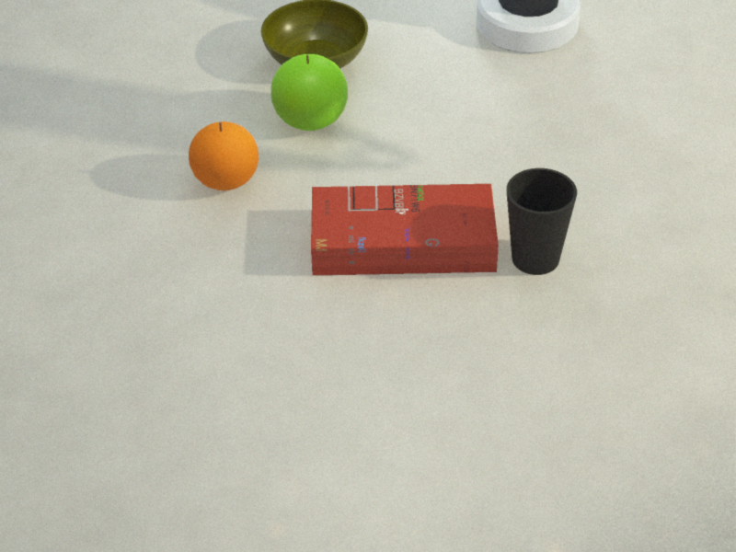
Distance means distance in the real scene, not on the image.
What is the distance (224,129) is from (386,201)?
18.4cm

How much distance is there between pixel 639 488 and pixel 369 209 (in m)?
0.391

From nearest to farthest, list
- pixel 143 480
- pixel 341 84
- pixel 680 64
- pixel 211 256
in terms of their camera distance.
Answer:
1. pixel 143 480
2. pixel 211 256
3. pixel 341 84
4. pixel 680 64

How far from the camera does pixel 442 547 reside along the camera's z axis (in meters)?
1.211

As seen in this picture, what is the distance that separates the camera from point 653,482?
4.121 ft

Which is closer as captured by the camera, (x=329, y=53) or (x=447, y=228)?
(x=447, y=228)

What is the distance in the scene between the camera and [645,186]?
1.533 metres

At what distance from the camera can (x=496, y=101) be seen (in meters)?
1.639

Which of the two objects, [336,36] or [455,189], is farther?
[336,36]

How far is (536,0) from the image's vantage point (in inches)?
66.16

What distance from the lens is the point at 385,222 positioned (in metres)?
1.443

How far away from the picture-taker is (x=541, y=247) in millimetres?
1409

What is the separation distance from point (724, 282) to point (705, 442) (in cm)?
20.3

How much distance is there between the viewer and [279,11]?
67.02 inches

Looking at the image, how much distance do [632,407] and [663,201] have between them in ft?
0.934

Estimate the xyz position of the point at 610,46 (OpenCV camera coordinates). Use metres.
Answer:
(0.279, -0.264, 1.712)

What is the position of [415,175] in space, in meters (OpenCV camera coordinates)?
(0.049, -0.105, 1.550)

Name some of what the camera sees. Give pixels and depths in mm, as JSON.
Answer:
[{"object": "cup", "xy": [534, 228], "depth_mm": 1389}]
